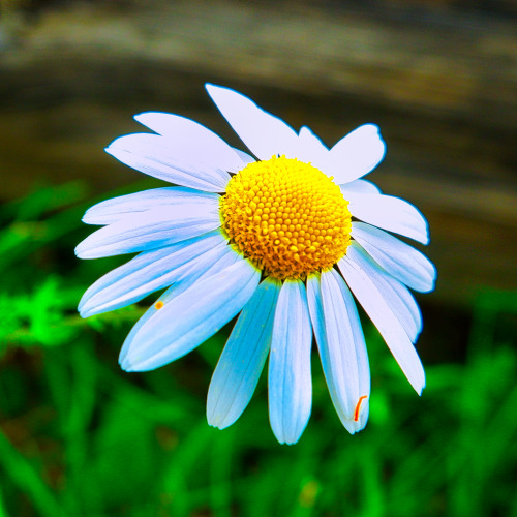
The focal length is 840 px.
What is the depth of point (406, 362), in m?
0.096
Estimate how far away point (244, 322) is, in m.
0.097
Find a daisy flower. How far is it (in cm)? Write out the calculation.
Pixel: (262, 261)
Opposite edges: (107, 149), (423, 372)
Apparent size = √((423 - 107)² + (372 - 149)²) = 387 px
True size ≈ 4.5 cm
Distance from the camera = focal length × true size / apparent size = 840 × 4.5 / 387 = 9.8 cm
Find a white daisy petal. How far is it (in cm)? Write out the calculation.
Pixel: (291, 365)
Opposite edges: (289, 442), (293, 282)
Apparent size = √((293 - 289)² + (442 - 282)²) = 160 px
True size ≈ 1.8 cm
Distance from the camera = focal length × true size / apparent size = 840 × 1.8 / 160 = 9.4 cm
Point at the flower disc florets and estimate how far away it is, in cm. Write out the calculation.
Pixel: (286, 217)
Opposite edges: (229, 183), (345, 252)
Apparent size = √((345 - 229)² + (252 - 183)²) = 135 px
True size ≈ 1.6 cm
Distance from the camera = focal length × true size / apparent size = 840 × 1.6 / 135 = 10.0 cm
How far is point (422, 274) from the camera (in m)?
0.107
